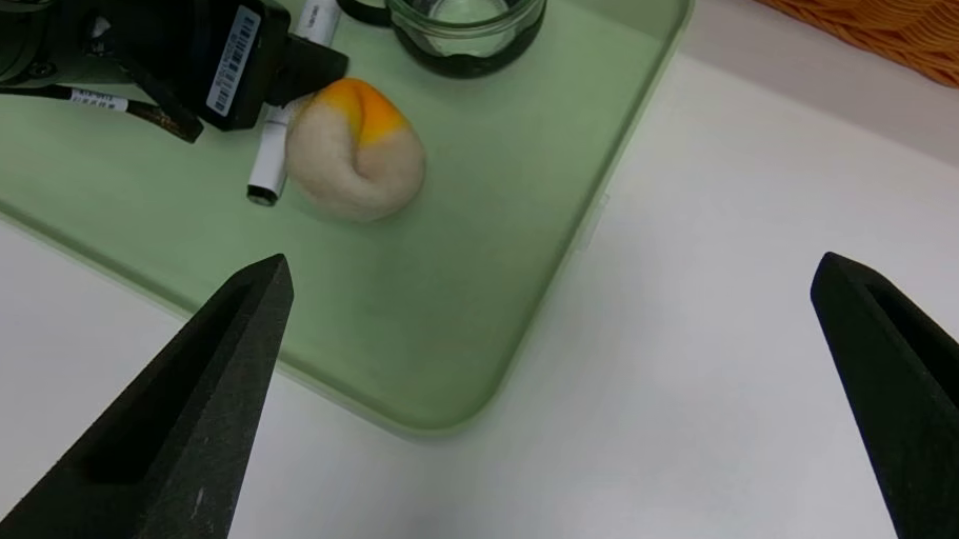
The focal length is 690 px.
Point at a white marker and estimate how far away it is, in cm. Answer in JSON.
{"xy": [319, 18], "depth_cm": 33.7}
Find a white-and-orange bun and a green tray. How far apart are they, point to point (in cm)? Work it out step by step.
White-and-orange bun: pixel (356, 150), depth ~ 29.2 cm
Green tray: pixel (422, 286), depth ~ 31.4 cm
Offset across the image ~ 6.4 cm
Depth offset = 31.4 - 29.2 = 2.2 cm
Straight-line distance = sqrt(offset across the image**2 + depth offset**2) = sqrt(6.4**2 + 2.2**2) = 6.8 cm
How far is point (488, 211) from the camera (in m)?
0.322
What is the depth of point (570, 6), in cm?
34.6
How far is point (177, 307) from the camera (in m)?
0.314
